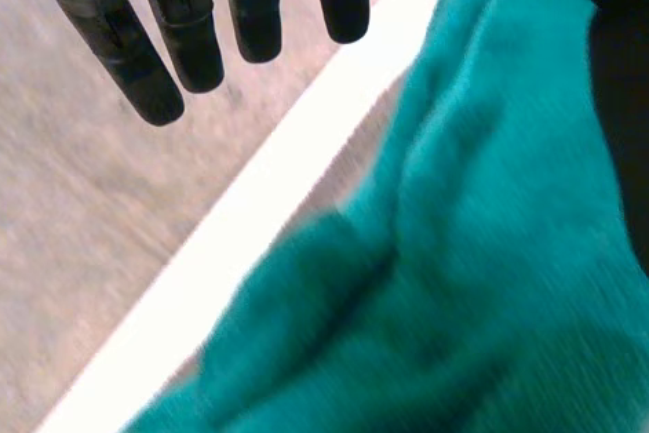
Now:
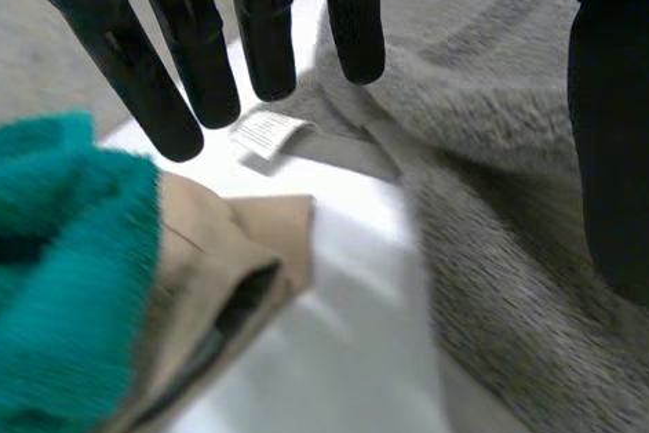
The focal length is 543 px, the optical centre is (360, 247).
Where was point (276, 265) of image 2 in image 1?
out of view
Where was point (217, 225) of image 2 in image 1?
out of view
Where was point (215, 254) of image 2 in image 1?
out of view
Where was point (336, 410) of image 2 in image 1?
out of view
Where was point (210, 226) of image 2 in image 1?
out of view
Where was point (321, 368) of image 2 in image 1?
out of view
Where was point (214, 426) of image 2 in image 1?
out of view
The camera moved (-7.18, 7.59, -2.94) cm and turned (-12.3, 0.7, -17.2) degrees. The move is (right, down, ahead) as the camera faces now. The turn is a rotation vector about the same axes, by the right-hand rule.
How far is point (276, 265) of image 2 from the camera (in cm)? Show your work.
In image 1: out of view, so can't triangulate
Depth: about 23.2 cm
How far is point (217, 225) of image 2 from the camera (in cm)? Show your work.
In image 1: out of view, so can't triangulate
Depth: about 26.7 cm
